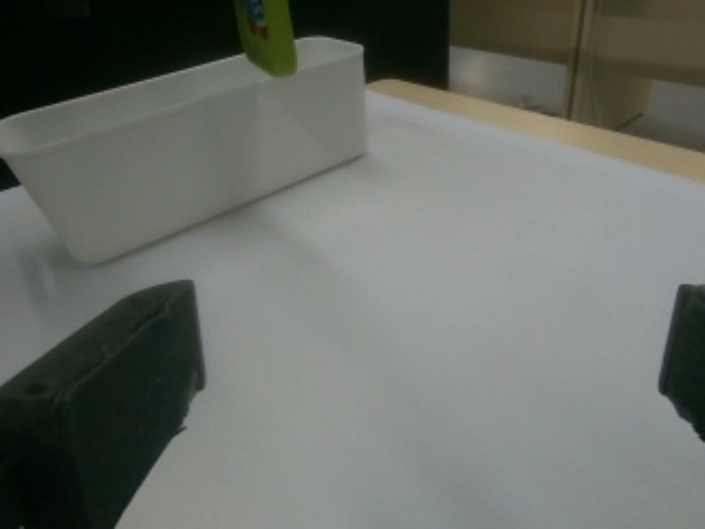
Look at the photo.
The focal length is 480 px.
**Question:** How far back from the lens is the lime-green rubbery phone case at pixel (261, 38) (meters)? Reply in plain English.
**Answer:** In camera coordinates, the lime-green rubbery phone case at pixel (261, 38) has a depth of 0.294 meters.

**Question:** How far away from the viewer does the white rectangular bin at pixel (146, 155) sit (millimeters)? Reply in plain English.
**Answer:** From the lens, the white rectangular bin at pixel (146, 155) is about 328 millimeters away.

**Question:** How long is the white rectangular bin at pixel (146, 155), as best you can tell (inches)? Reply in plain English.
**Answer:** From one end to the other, the white rectangular bin at pixel (146, 155) is roughly 10.0 inches.

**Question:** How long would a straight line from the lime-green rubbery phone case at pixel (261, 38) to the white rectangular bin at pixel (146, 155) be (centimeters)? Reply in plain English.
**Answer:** The Euclidean distance from the lime-green rubbery phone case at pixel (261, 38) to the white rectangular bin at pixel (146, 155) measures 11.4 centimeters.

